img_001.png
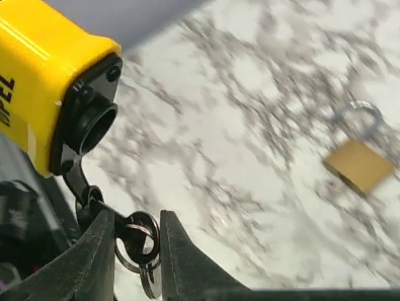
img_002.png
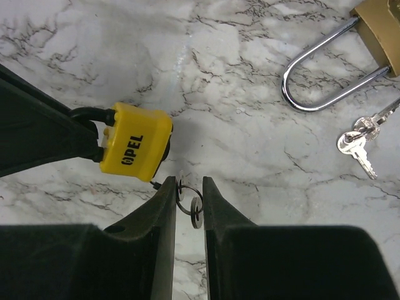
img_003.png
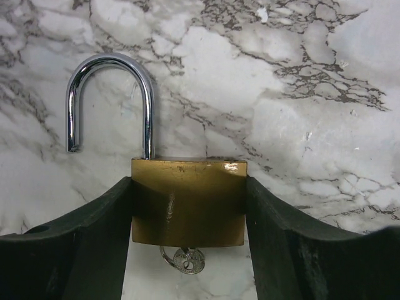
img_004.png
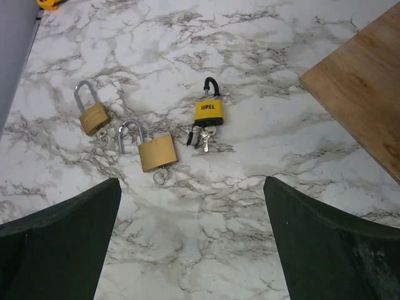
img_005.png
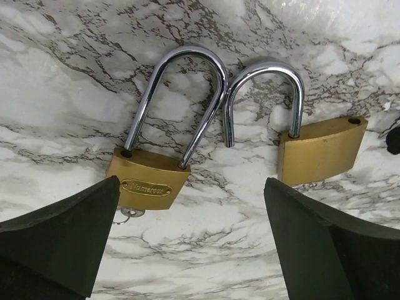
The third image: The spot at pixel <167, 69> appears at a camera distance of fifteen centimetres.
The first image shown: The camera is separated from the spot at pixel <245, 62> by sixty-seven centimetres.
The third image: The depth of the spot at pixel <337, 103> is fourteen centimetres.
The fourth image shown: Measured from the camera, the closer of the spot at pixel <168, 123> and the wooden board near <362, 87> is the wooden board near <362, 87>.
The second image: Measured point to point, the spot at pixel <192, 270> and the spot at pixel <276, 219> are ten centimetres apart.
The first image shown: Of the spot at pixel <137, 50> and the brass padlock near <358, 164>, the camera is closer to the brass padlock near <358, 164>.
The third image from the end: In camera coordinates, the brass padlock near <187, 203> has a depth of fourteen centimetres.
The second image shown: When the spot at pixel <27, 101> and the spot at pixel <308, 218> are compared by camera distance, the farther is the spot at pixel <308, 218>.
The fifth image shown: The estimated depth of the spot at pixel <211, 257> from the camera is thirty centimetres.
